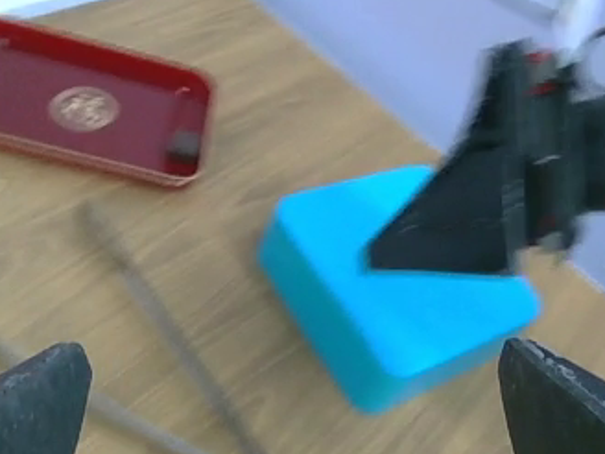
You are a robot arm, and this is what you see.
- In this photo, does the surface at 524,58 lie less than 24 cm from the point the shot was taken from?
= no
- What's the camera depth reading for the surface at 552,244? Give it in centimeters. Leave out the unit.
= 32.9
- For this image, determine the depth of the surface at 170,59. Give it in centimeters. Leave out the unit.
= 78.2
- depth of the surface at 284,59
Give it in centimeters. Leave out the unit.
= 84.8
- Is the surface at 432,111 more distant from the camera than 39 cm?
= yes
